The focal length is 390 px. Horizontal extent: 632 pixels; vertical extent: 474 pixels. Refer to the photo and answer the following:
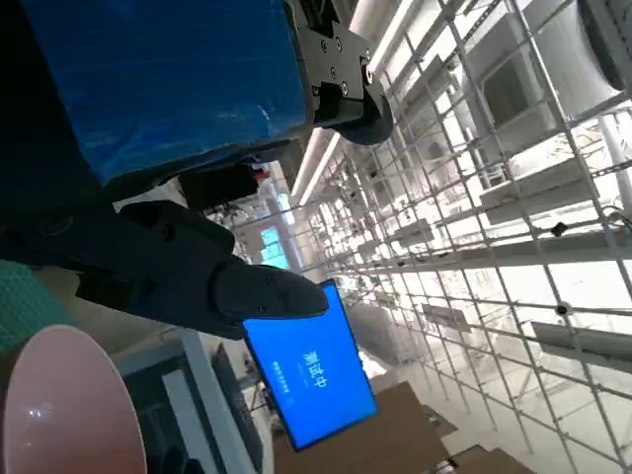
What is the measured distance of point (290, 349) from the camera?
1237mm

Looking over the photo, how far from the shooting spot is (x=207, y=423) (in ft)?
3.46

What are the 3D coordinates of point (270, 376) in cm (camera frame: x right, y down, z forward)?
(-13.9, 43.0, 121.1)

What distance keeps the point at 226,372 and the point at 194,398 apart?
152 mm

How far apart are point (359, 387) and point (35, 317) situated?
1083 millimetres

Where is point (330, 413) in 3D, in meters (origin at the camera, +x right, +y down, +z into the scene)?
(0.052, 0.580, 1.288)

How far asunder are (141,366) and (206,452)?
293 millimetres

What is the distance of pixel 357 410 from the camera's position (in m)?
1.33

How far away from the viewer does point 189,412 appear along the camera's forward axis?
1048 millimetres

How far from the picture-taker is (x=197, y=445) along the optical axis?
103.8cm

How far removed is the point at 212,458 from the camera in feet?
3.42

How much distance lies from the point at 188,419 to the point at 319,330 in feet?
1.53

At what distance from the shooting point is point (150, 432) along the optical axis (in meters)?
1.05

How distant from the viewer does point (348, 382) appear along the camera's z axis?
1.31 meters

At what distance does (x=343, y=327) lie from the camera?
4.282ft

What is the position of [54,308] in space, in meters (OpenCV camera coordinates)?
(-0.349, 0.093, 0.515)
